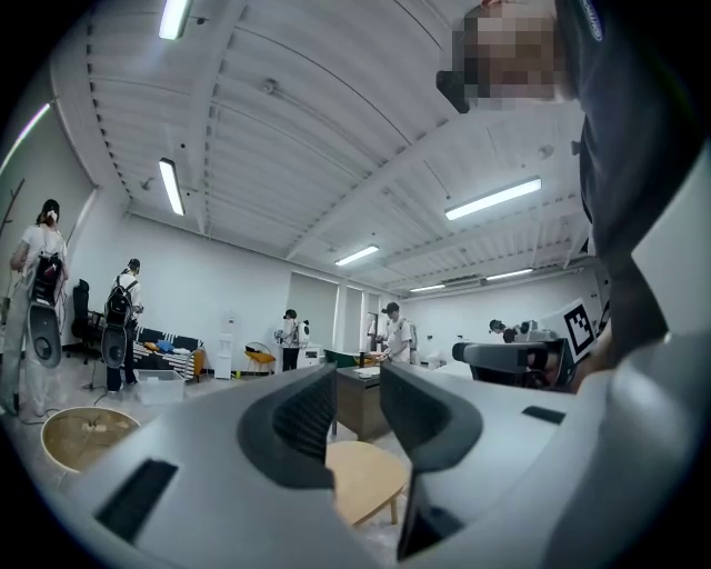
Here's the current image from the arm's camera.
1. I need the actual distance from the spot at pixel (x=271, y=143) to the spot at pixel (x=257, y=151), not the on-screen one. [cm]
roughly 21.2 centimeters
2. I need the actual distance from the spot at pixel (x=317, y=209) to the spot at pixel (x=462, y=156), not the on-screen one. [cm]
roughly 197.4 centimeters
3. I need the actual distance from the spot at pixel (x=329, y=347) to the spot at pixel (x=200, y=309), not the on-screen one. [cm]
roughly 312.1 centimeters
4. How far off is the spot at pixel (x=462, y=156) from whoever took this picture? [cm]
Somewhere near 129.0 centimeters.
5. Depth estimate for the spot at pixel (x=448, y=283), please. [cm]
Roughly 472.8 centimeters.
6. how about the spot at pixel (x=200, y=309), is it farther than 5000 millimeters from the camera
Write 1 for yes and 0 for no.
0
